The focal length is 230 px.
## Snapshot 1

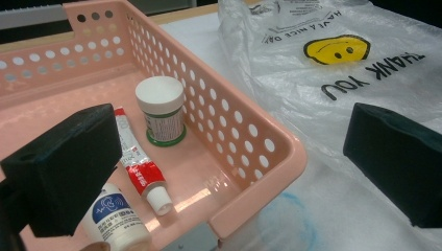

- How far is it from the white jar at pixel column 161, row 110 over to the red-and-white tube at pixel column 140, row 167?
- 4.9 centimeters.
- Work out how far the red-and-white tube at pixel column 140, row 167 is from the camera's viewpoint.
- 18.0 centimeters.
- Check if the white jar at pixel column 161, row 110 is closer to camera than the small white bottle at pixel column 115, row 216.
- No.
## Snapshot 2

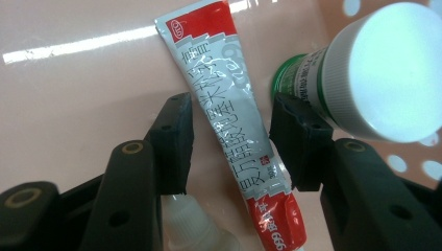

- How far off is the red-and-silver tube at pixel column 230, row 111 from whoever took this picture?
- 9.5 centimeters.
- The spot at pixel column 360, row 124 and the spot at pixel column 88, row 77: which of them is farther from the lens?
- The spot at pixel column 88, row 77.
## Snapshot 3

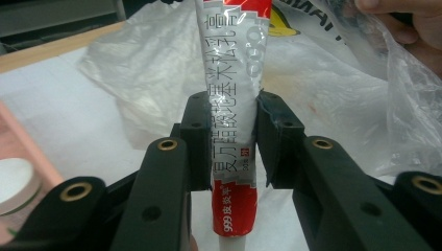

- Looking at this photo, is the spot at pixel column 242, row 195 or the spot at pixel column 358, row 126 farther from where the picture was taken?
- The spot at pixel column 358, row 126.
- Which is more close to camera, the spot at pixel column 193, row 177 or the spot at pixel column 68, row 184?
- The spot at pixel column 68, row 184.
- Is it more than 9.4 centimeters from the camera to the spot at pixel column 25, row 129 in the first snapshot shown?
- Yes.
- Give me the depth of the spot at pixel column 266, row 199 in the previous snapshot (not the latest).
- 9.8 centimeters.
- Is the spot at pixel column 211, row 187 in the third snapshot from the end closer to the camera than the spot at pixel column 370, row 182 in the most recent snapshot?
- No.
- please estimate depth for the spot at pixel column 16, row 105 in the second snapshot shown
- 9.5 centimeters.
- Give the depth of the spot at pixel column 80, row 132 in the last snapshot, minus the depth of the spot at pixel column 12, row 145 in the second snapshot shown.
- 16.9 centimeters.
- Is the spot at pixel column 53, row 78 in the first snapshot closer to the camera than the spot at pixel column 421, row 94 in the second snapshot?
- No.
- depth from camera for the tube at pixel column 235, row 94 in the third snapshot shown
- 9.2 centimeters.
